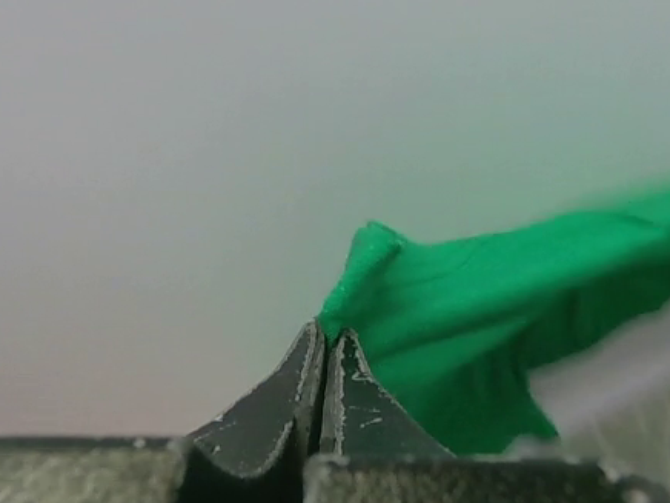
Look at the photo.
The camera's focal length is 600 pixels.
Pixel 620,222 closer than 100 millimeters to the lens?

Nope.

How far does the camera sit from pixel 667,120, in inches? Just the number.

20.8

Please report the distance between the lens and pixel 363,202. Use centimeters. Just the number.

44.1

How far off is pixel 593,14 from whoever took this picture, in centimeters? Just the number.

44.3

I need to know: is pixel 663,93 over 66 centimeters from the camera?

Nope.

